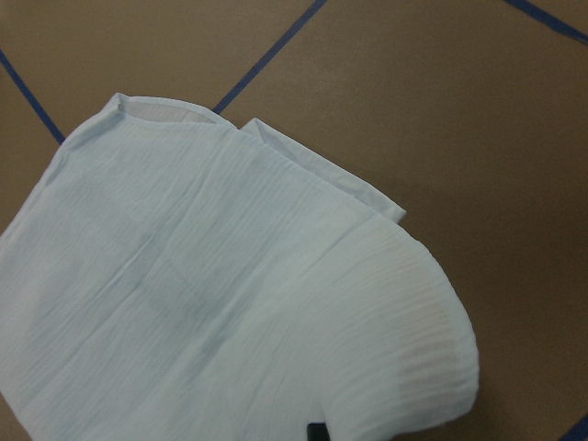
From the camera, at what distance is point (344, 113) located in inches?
15.03

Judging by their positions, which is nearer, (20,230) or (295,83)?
(295,83)

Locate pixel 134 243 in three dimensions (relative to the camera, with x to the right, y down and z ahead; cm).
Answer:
(-15.8, 2.3, 41.8)

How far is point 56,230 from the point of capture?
0.45 metres

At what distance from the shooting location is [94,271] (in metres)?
0.42

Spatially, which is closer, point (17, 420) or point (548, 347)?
point (548, 347)

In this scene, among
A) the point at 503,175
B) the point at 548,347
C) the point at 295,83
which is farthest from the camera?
the point at 295,83

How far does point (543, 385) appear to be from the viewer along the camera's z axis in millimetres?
289

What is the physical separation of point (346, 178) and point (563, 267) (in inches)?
6.85

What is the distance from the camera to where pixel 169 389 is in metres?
0.36

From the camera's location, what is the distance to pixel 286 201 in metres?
0.38

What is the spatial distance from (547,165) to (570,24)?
0.397ft

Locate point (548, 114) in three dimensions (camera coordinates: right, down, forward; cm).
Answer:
(19.5, -8.1, 32.7)

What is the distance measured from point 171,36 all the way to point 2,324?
0.36 metres

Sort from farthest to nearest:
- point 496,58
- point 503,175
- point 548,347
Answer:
point 496,58 > point 503,175 > point 548,347

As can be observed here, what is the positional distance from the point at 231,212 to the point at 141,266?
0.10 meters

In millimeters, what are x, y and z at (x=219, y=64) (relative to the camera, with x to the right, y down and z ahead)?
(-79, -160, 441)

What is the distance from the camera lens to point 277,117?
40.2cm

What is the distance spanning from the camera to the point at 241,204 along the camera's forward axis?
1.268ft

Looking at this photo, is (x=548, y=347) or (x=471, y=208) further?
(x=471, y=208)

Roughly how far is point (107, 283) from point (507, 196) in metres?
0.37

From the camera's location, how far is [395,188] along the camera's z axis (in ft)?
1.15

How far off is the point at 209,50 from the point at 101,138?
0.495ft
